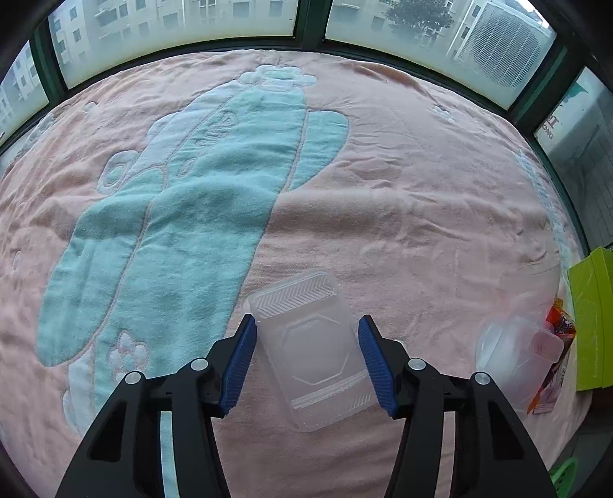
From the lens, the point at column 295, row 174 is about 17 cm away.
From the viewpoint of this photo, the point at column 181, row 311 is 12 cm away.
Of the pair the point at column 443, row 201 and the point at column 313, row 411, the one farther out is the point at column 443, row 201.
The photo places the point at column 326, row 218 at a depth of 16 cm.
